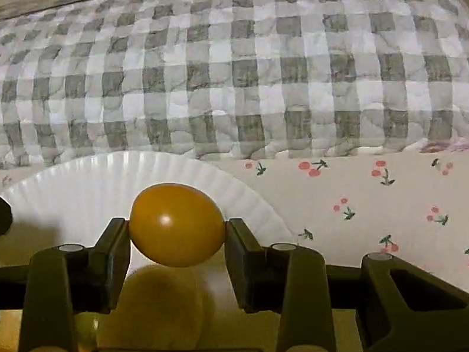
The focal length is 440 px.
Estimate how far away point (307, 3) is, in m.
0.28
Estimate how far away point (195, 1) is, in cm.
32.7
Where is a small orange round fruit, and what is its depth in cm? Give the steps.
Position in the image: (176, 225)
Edge pixels: (172, 268), (183, 185)
Size in the image = √((183 - 172)² + (268 - 185)²) = 84 px
Actual size ≈ 2.7 cm
Distance = focal length × actual size / size in the image = 440 × 2.7 / 84 = 14.1 cm
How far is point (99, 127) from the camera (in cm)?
29.9
